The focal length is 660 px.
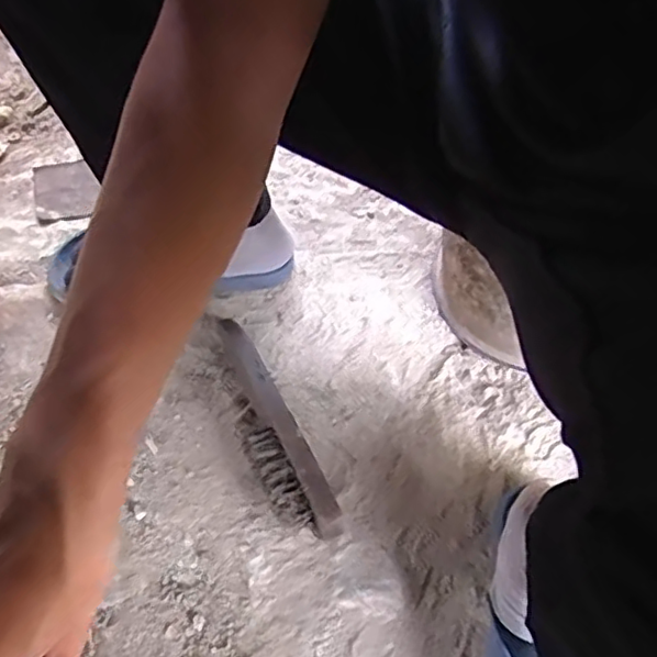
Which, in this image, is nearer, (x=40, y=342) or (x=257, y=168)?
(x=257, y=168)

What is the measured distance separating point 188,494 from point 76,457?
346 mm

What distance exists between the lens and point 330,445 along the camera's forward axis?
64.5 cm

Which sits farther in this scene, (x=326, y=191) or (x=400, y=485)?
(x=326, y=191)

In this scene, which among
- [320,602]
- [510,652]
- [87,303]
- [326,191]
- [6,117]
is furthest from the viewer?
[6,117]

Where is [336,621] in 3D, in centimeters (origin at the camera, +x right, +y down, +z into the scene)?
(0.7, 24.9, 56.3)

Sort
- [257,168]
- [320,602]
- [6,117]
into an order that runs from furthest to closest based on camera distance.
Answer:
1. [6,117]
2. [320,602]
3. [257,168]

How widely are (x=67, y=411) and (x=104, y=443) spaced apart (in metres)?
0.021

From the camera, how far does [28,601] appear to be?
280mm

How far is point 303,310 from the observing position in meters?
0.716

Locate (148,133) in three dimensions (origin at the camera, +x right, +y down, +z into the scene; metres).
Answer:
(-0.082, -0.090, 0.303)

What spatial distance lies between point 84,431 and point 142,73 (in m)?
0.165

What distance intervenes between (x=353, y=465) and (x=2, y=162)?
58.1 centimetres

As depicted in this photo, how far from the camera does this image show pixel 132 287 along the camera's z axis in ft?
0.977

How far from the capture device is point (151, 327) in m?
0.300

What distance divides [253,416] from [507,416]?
0.248 metres

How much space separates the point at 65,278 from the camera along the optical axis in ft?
2.276

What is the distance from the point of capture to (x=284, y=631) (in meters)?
0.562

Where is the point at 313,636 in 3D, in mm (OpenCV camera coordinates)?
(-13, 261, 559)

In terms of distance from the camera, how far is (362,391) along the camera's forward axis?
666 mm

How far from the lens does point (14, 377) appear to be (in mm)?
676

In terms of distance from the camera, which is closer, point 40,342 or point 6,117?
point 40,342

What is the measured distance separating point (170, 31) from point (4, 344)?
49.4cm
